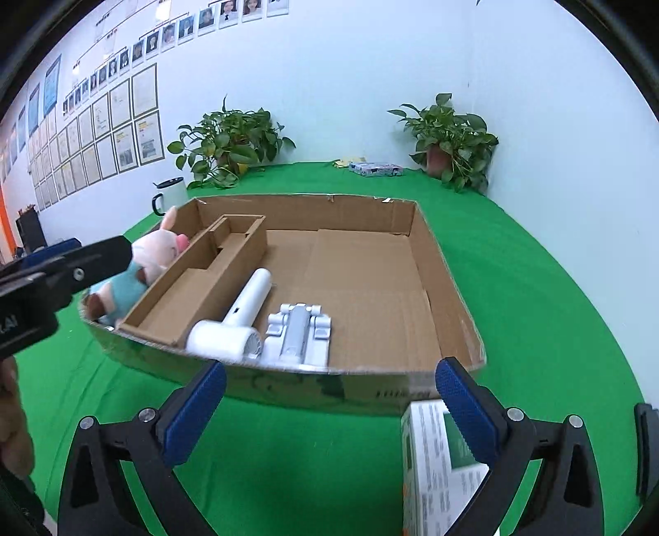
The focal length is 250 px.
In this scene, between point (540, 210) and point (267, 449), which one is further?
point (540, 210)

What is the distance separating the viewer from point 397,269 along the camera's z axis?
0.375 m

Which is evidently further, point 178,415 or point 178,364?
point 178,364

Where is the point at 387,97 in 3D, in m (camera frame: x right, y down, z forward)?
(0.273, -0.877, 0.929)

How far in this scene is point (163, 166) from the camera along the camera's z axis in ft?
3.926

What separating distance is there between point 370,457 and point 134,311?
0.259m

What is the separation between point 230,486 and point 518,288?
49.5cm

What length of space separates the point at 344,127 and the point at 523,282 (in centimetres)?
104.3

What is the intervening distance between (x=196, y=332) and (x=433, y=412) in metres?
0.210

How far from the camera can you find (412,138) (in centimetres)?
103.8

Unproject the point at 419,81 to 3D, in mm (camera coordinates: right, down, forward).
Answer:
(427, -956, 853)

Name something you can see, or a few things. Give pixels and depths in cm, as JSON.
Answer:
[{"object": "small carton", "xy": [437, 466], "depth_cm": 13.2}]

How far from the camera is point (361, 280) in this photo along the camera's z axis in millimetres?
352

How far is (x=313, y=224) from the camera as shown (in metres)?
0.469

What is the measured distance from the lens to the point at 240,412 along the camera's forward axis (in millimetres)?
205

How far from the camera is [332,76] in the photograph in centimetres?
89.1

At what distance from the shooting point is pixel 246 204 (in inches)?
17.97
